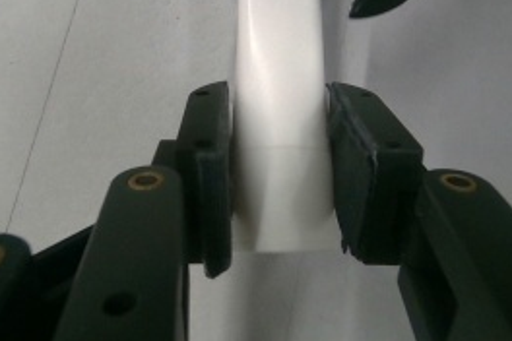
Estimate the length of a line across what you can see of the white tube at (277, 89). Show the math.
Physical span ~ 1.8 cm
Edge pixels: (235, 89), (324, 89)
Span in pixels = 324 - 235 = 89 px
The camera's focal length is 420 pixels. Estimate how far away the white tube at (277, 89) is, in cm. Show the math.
Distance = focal length * physical span / span in pixels = 420 * 1.8 / 89 = 8.5 cm
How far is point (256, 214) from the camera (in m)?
0.08
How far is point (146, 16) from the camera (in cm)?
14.4
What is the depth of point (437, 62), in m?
0.13
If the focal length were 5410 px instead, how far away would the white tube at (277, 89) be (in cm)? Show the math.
Distance = focal length * physical span / span in pixels = 5410 * 1.8 / 89 = 109.4 cm
